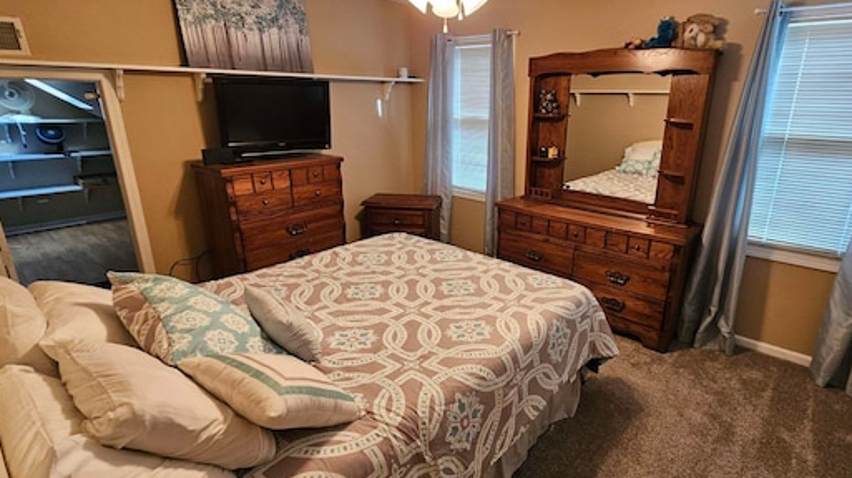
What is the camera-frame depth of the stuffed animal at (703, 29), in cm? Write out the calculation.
Edges: (680, 31), (725, 31)
Physical size across the view ≈ 25.8 cm
Apparent size = 725 − 680 = 45 px
Focal length ≈ 440 px
Distance from the camera = focal length × physical size / apparent size = 440 × 25.8 / 45 = 252.3 cm
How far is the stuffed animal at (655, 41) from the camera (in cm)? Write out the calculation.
Edges: (627, 48), (673, 16)
Physical size across the view ≈ 33.5 cm
Apparent size = √((673 − 627)² + (48 − 16)²) = 56 px
Distance from the camera = focal length × physical size / apparent size = 440 × 33.5 / 56 = 263.2 cm
